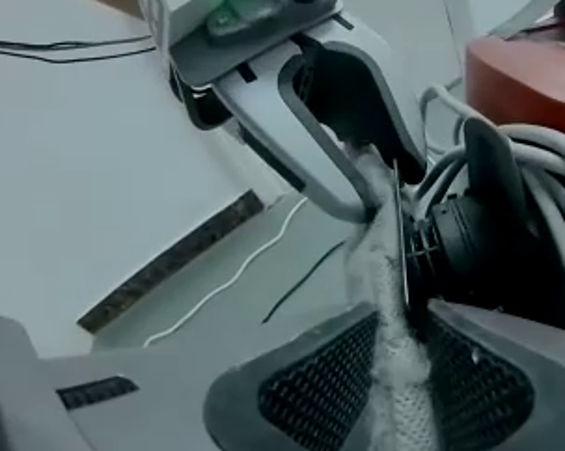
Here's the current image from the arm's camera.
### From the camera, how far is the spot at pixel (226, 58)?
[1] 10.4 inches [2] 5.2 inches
2

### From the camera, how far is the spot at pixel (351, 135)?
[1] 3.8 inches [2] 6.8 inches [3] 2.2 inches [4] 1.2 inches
2

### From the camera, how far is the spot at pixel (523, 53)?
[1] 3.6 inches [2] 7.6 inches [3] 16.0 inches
1

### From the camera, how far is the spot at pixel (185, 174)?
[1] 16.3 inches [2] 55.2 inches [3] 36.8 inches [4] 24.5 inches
3

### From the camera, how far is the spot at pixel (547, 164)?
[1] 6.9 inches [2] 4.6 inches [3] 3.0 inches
3

